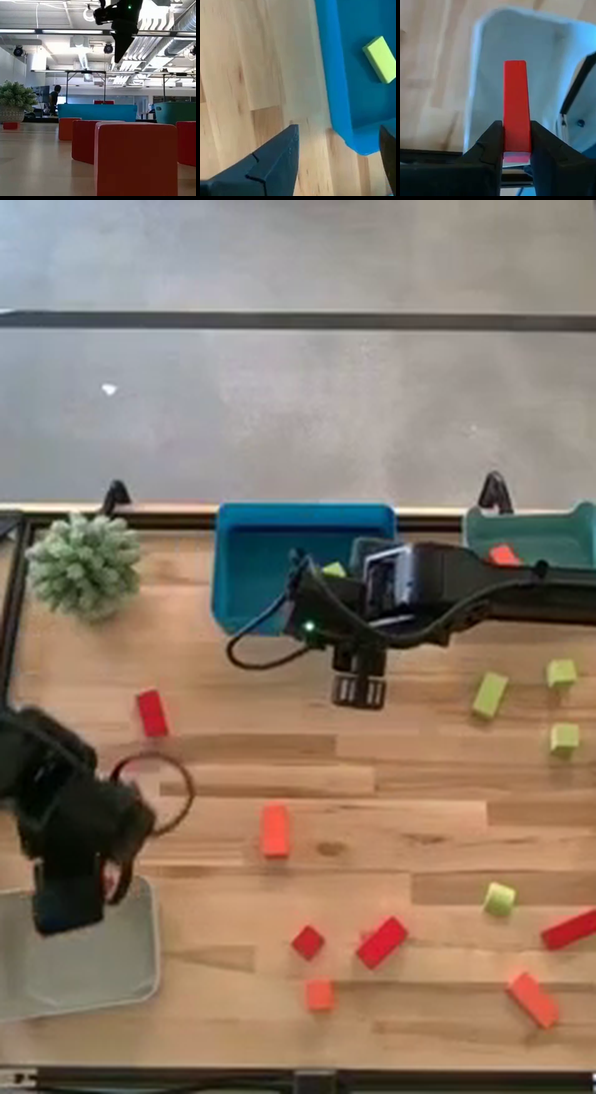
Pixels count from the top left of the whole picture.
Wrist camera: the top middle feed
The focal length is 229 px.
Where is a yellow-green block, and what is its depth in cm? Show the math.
Pixel: (382, 59)
Edges: (371, 41), (393, 80)
Size in pixels = √((393 - 371)² + (80 - 41)²) = 45 px
Real size ≈ 6.4 cm
Depth = focal length × real size / size in pixels = 229 × 6.4 / 45 = 32.6 cm
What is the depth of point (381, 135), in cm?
10.2
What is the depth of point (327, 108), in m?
0.305
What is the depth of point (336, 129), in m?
0.293
